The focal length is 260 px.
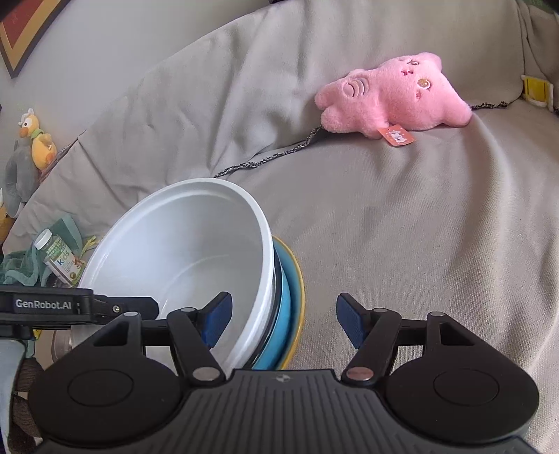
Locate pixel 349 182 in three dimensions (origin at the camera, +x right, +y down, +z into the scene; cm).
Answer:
(8.0, -6.6, 30.7)

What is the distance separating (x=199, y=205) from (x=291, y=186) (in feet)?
0.707

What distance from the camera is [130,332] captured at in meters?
0.069

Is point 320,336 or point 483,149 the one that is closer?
point 320,336

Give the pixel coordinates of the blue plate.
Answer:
(285, 307)

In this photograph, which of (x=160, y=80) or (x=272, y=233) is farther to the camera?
(x=160, y=80)

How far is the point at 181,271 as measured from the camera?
6.70 inches

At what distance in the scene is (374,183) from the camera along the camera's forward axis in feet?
0.934

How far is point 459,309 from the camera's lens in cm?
15.2

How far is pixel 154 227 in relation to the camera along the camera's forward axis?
0.155m

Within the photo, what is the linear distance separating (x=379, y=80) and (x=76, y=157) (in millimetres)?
723

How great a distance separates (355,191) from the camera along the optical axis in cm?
29.0

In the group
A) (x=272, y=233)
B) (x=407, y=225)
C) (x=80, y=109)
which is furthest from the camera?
(x=80, y=109)

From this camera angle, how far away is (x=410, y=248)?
0.678ft

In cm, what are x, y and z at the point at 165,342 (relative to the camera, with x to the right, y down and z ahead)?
(-4.1, 3.7, 8.0)

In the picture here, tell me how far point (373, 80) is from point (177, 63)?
356 millimetres

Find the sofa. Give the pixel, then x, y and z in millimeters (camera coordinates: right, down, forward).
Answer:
(402, 227), at (110, -8, 225)

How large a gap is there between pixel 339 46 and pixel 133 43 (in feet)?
1.968

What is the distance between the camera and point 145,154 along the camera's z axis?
503 mm
